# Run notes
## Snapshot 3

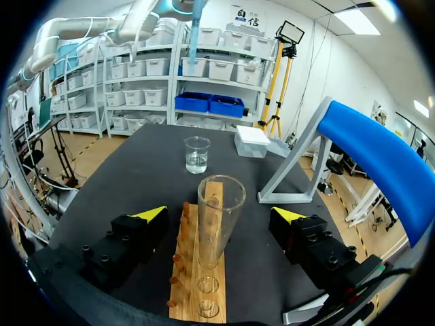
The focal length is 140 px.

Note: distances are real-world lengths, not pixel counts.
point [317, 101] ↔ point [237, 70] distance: 1.71 metres
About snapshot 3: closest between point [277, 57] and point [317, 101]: Point [277, 57]
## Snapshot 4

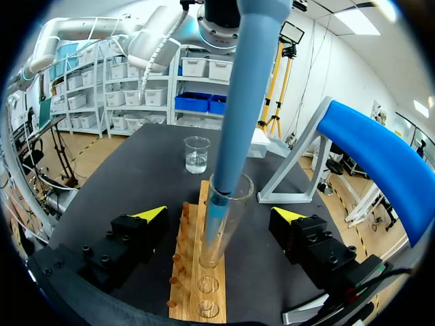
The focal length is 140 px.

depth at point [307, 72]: 1.77 metres
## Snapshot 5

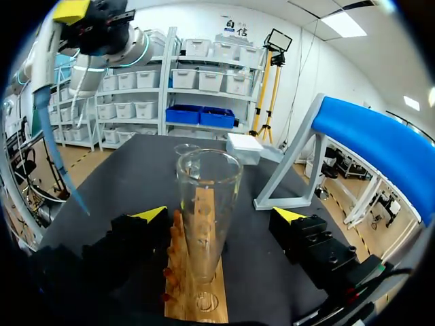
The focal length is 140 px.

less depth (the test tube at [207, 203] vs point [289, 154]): The test tube at [207, 203]
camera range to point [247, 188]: 0.37 metres
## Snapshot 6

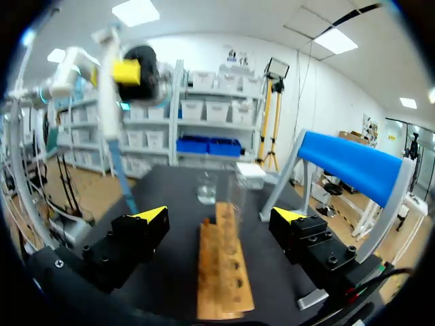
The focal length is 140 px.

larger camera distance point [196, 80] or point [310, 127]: Point [310, 127]
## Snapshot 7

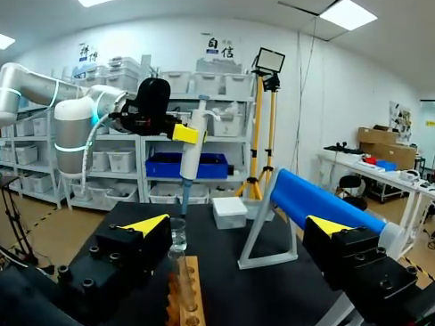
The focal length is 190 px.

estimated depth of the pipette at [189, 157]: 0.32 metres
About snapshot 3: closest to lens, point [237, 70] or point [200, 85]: Point [237, 70]
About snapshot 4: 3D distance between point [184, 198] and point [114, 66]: 2.25 metres
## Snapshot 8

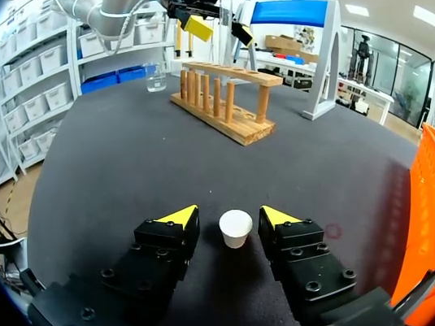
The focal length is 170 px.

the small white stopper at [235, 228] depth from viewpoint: 0.10 metres
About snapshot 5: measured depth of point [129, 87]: 1.47 metres
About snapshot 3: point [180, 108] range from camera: 1.64 metres
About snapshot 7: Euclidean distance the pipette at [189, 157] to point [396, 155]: 3.15 metres
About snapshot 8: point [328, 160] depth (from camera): 0.19 metres
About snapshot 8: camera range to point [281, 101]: 0.37 metres
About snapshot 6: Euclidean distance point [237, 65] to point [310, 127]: 1.81 metres
